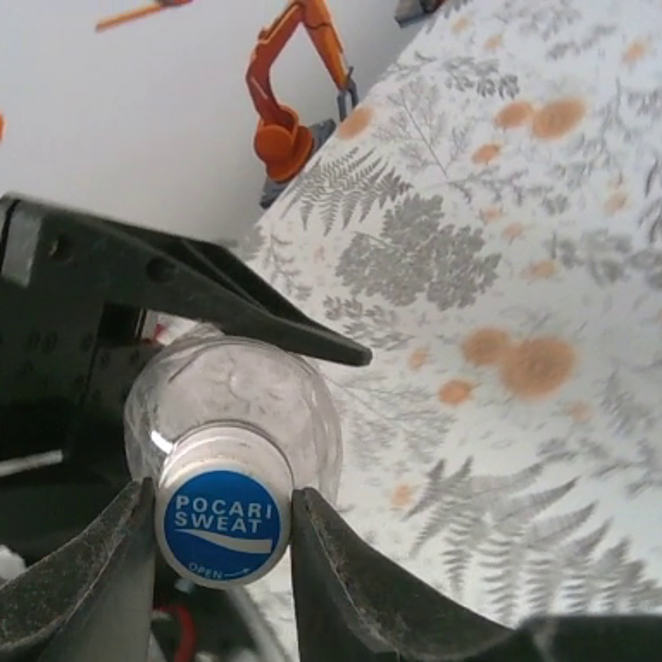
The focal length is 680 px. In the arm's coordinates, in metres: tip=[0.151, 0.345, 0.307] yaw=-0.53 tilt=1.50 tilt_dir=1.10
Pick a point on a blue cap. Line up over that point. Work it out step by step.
Blue cap: pixel (221, 512)
Where the gripper would land: (224, 498)
Error right in the picture ≈ 0.004 m
Error up in the picture ≈ -0.008 m
Picture right, in the arm's axes = (cos(yaw), sin(yaw)) = (cos(-0.53), sin(-0.53)) = (0.863, -0.506)
Picture up, in the arm's axes = (-sin(yaw), cos(yaw)) = (0.506, 0.863)
Move = error right × picture right + error up × picture up = 0.004 × (0.863, -0.506) + (-0.008) × (0.506, 0.863) = (-0.001, -0.009) m
Target = tip + move = (0.151, 0.345) + (-0.001, -0.009) = (0.150, 0.336) m
Length of the move = √((-0.001)² + (-0.009)²) = 0.009 m
Lined up already (within 0.02 m)? 0.009 < 0.02, so yes
